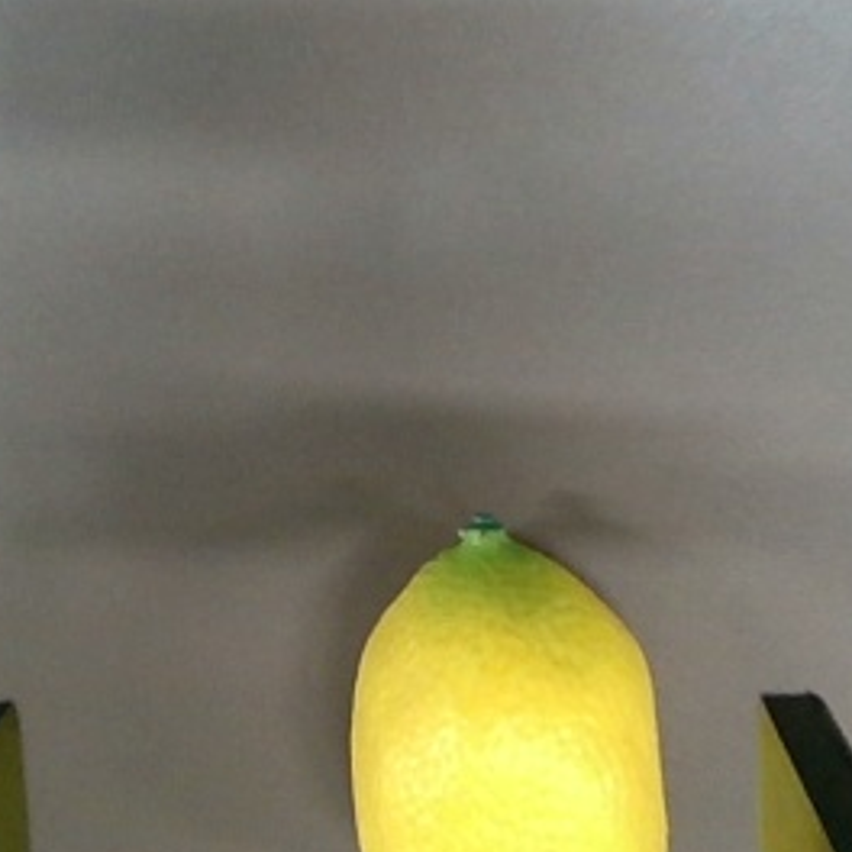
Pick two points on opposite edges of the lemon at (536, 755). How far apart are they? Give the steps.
Actual span ≈ 5.5 cm
Endpoints: (354, 775), (655, 742)
Span in the image = √((655 − 354)² + (775 − 742)²) = 303 px
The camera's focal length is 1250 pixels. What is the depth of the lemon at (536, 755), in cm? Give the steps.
Depth = focal length × actual span / span in the image = 1250 × 5.5 / 303 = 22.7 cm
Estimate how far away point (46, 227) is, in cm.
25.6
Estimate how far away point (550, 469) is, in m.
0.258
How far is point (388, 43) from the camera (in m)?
0.242
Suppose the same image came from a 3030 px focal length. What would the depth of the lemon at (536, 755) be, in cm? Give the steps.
Depth = focal length × actual span / span in the image = 3030 × 5.5 / 303 = 55.0 cm
